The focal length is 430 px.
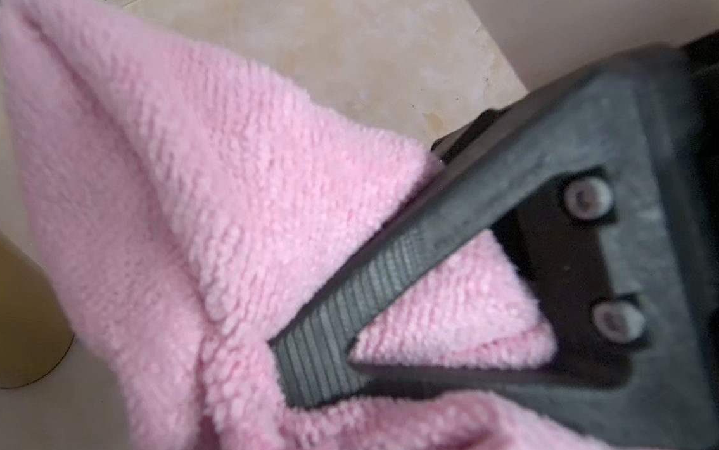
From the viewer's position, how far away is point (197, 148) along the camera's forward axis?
0.059m

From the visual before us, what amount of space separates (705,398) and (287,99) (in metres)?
0.081

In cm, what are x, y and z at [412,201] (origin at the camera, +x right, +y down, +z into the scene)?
(0.8, -0.4, 7.6)

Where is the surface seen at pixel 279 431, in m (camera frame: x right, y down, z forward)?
(-0.013, 0.030, 0.063)

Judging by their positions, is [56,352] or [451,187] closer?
[451,187]

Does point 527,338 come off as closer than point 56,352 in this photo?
Yes

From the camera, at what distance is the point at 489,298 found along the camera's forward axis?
0.249 feet

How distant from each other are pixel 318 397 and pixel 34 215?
0.054 m

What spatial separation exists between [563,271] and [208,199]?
0.061 m

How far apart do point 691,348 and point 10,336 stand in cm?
24.1

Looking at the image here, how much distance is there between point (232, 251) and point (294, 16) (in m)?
0.405

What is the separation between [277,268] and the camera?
0.203 feet

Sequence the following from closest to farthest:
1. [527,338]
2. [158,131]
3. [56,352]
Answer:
[158,131] < [527,338] < [56,352]

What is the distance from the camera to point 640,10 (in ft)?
0.323

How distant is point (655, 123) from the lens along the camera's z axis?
3.00 inches

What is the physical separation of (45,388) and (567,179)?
281 mm

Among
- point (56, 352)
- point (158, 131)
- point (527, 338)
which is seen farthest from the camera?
point (56, 352)

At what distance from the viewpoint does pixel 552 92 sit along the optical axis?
0.255 feet

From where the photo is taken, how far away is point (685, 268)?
0.077m

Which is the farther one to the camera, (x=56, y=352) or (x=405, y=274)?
(x=56, y=352)

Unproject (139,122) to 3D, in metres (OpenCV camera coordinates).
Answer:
(-0.032, -0.014, 0.057)

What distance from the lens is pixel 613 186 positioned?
2.96 inches

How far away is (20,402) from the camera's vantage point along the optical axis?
0.704 ft
